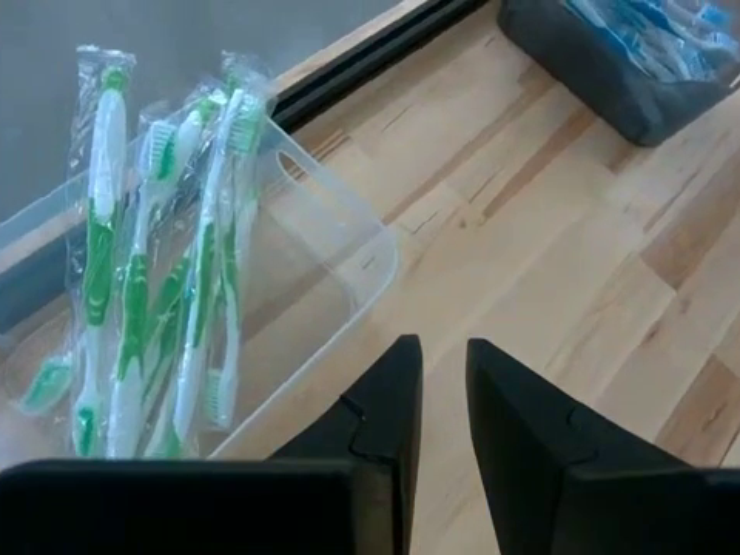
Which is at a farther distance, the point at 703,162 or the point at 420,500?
the point at 703,162

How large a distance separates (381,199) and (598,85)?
0.204m

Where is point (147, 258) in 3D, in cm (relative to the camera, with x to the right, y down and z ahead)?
(-10.8, -0.9, 24.8)

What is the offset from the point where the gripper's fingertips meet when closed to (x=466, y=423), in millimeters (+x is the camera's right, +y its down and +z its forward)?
(42, 69, 193)

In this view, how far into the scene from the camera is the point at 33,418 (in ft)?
0.869

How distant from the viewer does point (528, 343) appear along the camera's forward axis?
1.064 ft

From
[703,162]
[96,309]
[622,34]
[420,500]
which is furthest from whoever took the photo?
[703,162]

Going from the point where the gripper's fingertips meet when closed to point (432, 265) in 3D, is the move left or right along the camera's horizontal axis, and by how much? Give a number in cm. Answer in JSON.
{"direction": "right", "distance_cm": 2.6}

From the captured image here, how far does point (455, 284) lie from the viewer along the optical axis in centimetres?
33.3

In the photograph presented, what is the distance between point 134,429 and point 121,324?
52 millimetres

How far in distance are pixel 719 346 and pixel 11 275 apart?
44.3cm

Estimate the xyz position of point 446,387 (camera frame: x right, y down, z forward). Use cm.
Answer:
(4.8, 6.9, 30.8)

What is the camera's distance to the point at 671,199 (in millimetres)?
382

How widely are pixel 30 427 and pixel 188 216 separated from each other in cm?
13.7

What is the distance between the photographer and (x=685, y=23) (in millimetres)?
380

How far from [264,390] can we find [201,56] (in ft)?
0.830

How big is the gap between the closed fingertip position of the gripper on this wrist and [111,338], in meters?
0.195

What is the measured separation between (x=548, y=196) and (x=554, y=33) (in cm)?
13.5

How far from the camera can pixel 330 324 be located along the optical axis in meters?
0.312

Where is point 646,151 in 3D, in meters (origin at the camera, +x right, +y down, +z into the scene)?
(0.227, -0.103, 0.396)

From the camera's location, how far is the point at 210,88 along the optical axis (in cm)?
25.2

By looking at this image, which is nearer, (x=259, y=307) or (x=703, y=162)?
(x=259, y=307)

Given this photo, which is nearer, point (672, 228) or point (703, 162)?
point (672, 228)

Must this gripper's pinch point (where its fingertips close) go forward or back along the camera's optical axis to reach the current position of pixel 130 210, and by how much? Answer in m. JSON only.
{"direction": "forward", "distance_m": 0.136}

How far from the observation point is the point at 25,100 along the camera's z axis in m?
0.343

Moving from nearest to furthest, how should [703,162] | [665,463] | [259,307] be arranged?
[665,463], [259,307], [703,162]

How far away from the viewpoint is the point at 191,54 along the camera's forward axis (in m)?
0.377
